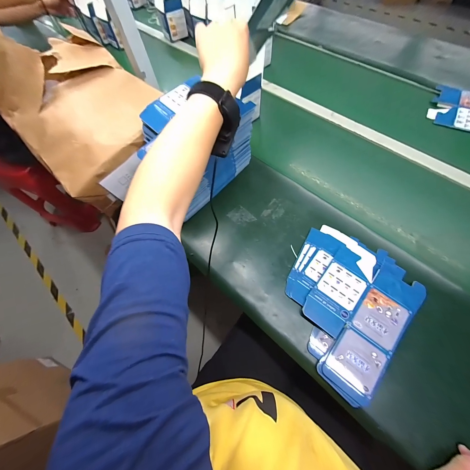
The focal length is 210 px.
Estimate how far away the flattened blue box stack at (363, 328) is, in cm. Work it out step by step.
Edges: (383, 250), (318, 373)
Actual span ≈ 27.0 cm
Span in pixels = √((383 - 318)² + (373 - 250)²) = 139 px
Depth = focal length · actual span / span in pixels = 210 · 27.0 / 139 = 40.8 cm
